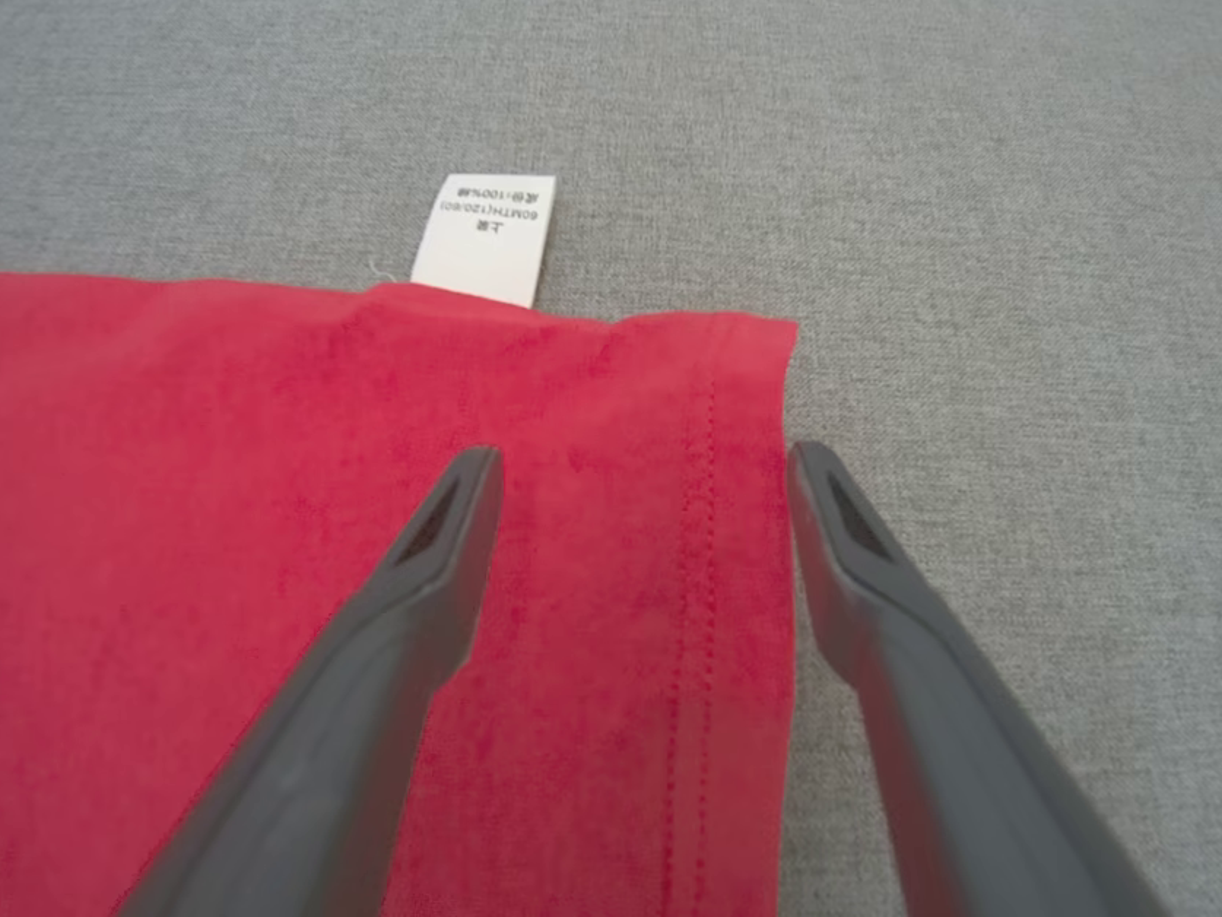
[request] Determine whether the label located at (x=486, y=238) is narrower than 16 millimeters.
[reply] No.
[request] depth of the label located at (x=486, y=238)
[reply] About 164 millimeters.
